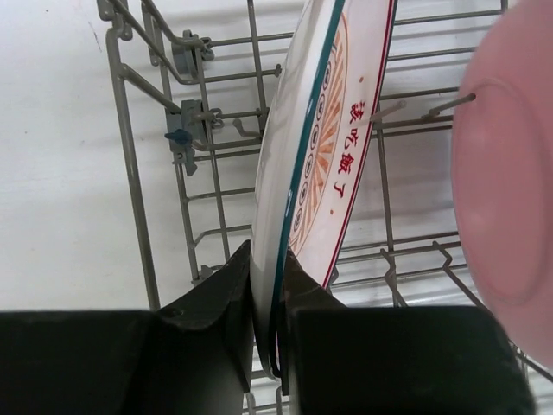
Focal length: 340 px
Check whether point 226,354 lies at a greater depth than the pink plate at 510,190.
no
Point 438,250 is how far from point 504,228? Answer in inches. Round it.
Around 6 in.
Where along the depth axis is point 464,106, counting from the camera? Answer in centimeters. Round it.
That's 20 cm.
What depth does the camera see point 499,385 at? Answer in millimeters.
The depth is 30 mm.
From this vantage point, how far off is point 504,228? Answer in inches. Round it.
Roughly 7 in from the viewpoint.
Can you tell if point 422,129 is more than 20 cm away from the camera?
yes
